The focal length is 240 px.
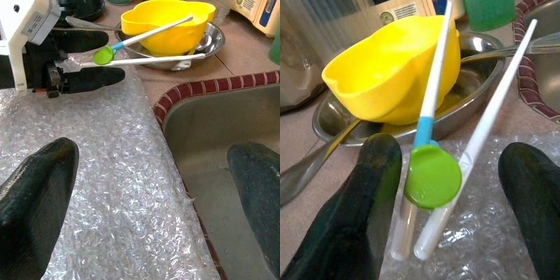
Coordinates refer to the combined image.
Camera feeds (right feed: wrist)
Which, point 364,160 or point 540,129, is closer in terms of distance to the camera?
point 364,160

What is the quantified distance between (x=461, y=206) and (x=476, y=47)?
0.506 ft

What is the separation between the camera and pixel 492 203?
0.101m

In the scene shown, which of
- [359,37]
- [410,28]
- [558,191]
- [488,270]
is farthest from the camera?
[359,37]

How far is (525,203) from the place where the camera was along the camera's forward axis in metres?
0.078

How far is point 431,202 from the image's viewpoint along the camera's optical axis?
91mm

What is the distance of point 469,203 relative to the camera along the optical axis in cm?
10.5

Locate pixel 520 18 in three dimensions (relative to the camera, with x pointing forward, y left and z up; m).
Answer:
(0.296, -0.131, 0.159)

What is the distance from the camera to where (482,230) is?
94mm

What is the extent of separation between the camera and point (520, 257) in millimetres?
82

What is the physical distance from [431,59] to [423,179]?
3.38 inches

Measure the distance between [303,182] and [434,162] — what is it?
0.062 metres

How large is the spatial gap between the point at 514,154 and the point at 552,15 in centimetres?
34.0

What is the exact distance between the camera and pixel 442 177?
0.307 feet

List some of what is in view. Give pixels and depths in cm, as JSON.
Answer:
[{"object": "polished metal dish", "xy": [475, 96], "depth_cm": 14.3}]

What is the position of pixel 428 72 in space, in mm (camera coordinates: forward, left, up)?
(149, -5, 43)

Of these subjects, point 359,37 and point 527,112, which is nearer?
point 527,112

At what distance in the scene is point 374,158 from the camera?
83 mm
